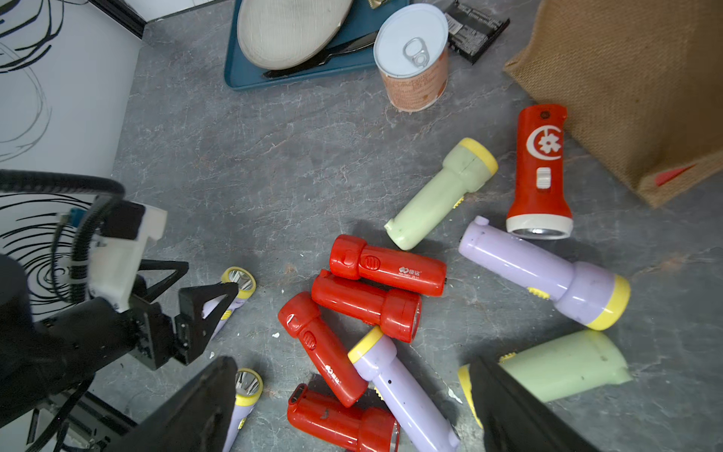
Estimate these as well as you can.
move needed by the fingertips to reach the pale green flashlight @ (470, 164), gripper frame
(A) 4 inches to the left / 1 inch down / 7 inches forward
(B) 4 inches to the left / 1 inch up / 7 inches forward
(C) 4 inches to the right / 1 inch down / 7 inches forward
(D) 4 inches to the right / 1 inch up / 7 inches forward
D
Figure out the three-component gripper-frame offset to the blue tray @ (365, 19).
(A) 0 inches to the right / 7 inches up / 14 inches forward
(B) 0 inches to the right / 7 inches down / 14 inches forward
A
Compute the distance between the fingertips and the lilac flashlight @ (588, 292).
(A) 5 inches
(B) 8 inches
(C) 12 inches
B
